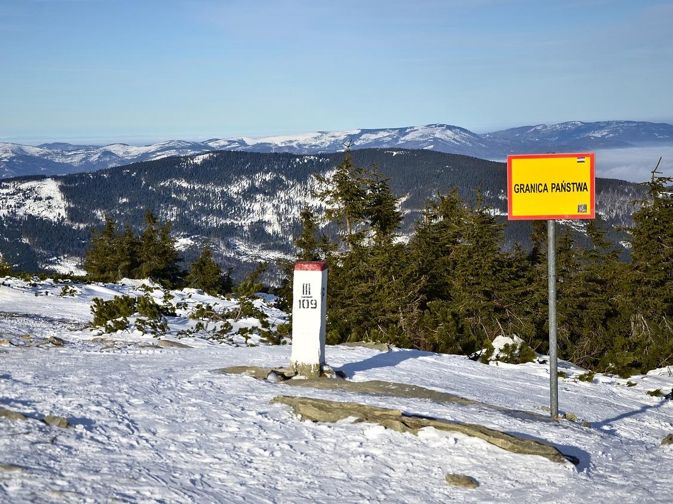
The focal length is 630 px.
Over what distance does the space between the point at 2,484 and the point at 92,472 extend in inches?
25.6

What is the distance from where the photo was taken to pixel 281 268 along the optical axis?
94.5 ft

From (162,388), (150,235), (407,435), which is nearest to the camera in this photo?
(407,435)

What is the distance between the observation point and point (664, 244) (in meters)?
23.2

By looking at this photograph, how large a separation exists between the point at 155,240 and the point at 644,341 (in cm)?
4495

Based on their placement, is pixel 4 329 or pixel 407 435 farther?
pixel 4 329

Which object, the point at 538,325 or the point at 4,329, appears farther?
the point at 538,325

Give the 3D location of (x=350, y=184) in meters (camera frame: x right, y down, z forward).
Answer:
(0.53, -2.62, 24.34)

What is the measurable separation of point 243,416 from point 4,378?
120 inches

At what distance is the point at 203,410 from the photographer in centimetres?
699

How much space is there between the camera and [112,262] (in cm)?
5366

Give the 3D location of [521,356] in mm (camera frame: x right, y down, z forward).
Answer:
(4234, 2404, 14361)

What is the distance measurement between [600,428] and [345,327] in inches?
472

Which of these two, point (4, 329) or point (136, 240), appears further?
point (136, 240)

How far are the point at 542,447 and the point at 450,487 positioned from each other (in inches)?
55.8

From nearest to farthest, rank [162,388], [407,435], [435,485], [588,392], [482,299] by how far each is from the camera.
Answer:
[435,485] → [407,435] → [162,388] → [588,392] → [482,299]

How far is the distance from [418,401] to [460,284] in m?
13.4

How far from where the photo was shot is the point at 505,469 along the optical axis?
5.83 metres

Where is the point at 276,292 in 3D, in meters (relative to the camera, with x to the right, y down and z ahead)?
(-3.53, 2.39, 37.32)

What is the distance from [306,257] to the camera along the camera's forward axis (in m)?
33.9

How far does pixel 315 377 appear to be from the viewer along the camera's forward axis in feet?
30.0

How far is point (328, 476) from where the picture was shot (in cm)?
539

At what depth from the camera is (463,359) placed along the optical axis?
13.5m
